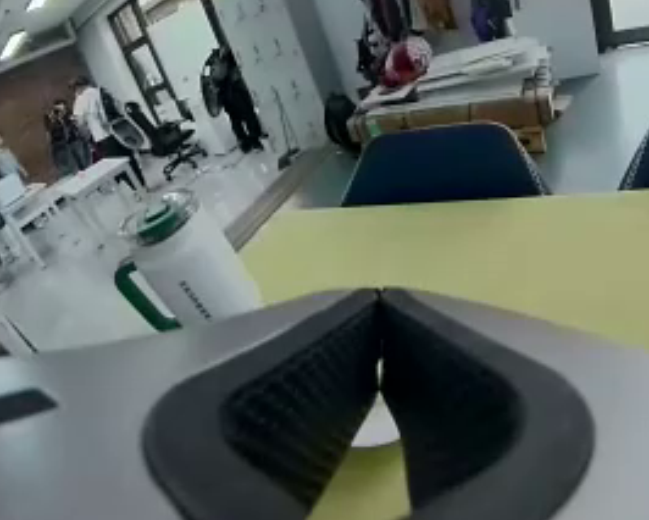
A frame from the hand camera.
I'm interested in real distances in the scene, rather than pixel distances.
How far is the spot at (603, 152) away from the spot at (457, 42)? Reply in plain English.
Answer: About 4.9 ft, straight-line.
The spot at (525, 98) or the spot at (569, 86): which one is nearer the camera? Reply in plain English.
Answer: Closer: the spot at (525, 98)
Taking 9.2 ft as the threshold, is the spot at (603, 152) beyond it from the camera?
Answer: No
